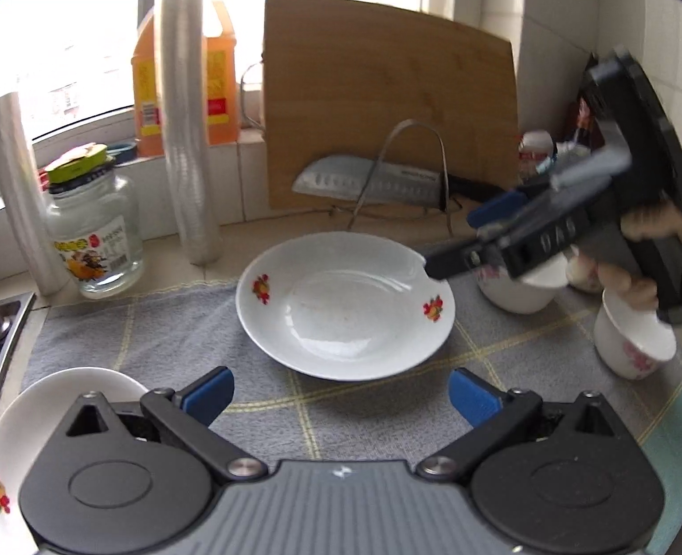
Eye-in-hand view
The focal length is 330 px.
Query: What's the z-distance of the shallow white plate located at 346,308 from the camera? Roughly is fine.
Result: 293 millimetres.
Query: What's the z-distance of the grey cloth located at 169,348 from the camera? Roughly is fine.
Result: 245 millimetres.
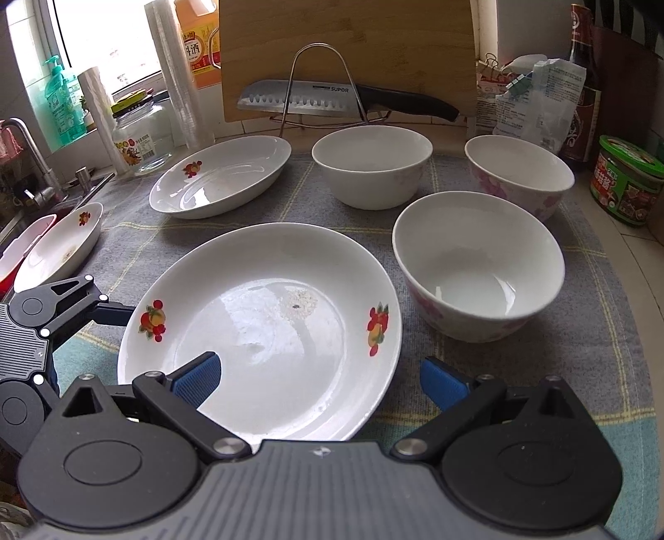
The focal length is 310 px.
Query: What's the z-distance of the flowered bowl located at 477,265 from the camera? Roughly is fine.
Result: 202 millimetres.
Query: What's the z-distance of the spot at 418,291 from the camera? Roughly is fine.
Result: 150 millimetres.
